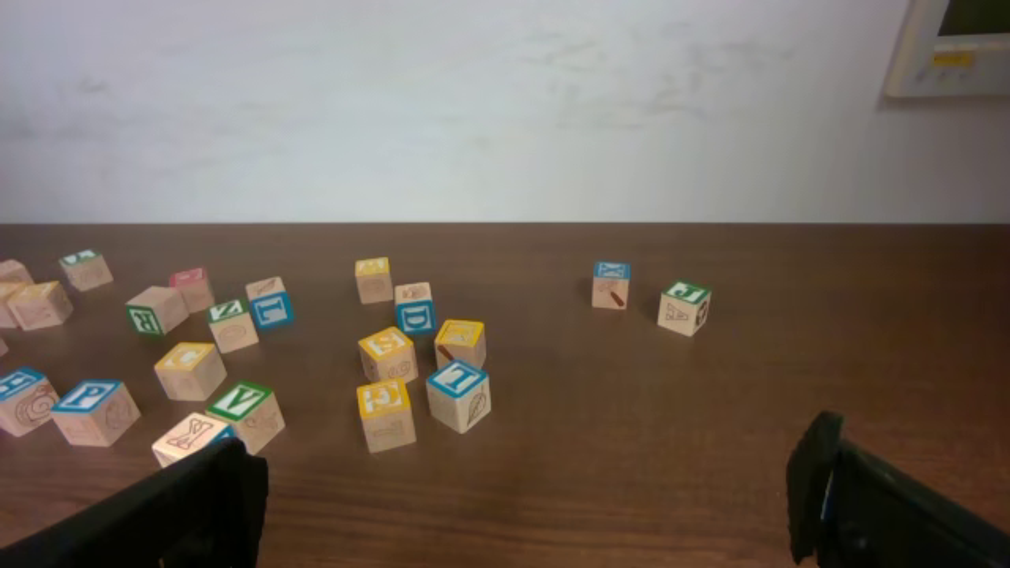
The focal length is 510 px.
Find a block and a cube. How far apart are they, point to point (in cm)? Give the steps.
Block: at (97, 412), depth: about 32.3 cm
Cube: at (384, 399), depth: about 31.7 cm
Offset across the image: about 18.5 cm
Depth offset = 32.3 - 31.7 = 0.6 cm
Total distance = sqrt(offset across the image^2 + depth offset^2) = sqrt(18.5^2 + 0.6^2) = 18.5 cm
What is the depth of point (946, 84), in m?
0.508
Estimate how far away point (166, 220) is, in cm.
67.4
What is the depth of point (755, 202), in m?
0.594
